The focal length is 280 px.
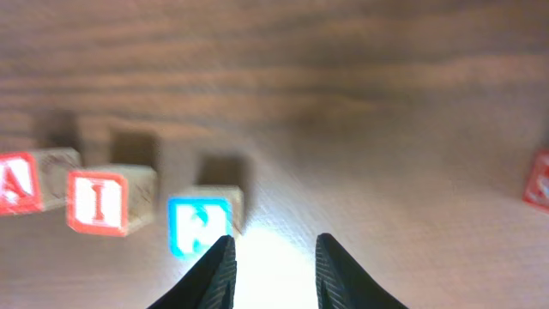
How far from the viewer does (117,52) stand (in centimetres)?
16.4

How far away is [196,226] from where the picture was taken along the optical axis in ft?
0.431

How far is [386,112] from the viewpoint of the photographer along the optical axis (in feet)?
0.495

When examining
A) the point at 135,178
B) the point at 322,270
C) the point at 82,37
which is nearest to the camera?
the point at 322,270

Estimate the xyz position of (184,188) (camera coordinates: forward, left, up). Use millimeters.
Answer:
(164, 52, -21)

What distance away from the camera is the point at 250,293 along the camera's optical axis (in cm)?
16.4

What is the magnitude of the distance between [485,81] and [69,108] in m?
0.238

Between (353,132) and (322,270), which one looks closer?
(322,270)

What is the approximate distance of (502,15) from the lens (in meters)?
0.143

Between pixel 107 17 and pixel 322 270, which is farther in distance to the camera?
pixel 107 17

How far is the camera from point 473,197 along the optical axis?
5.85 inches

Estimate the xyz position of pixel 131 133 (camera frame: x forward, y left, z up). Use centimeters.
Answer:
(16.6, 8.4, 1.2)

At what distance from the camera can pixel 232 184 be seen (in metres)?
0.161

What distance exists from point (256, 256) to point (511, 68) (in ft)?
0.559

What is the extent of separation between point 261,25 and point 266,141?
65 mm

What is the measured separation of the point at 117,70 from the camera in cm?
16.5
